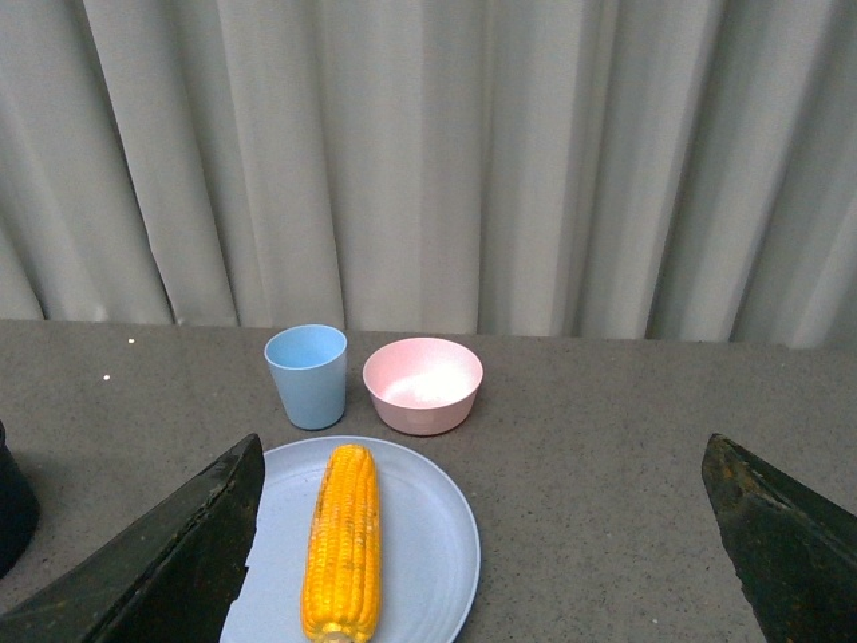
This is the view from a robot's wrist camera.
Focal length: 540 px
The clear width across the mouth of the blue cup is 69 mm.
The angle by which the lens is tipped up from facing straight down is 60°.
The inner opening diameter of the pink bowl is 108 mm.
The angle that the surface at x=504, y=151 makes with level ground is 90°.
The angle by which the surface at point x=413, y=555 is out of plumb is 88°.
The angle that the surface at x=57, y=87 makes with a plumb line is 2°.
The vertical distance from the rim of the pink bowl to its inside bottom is 42 mm.
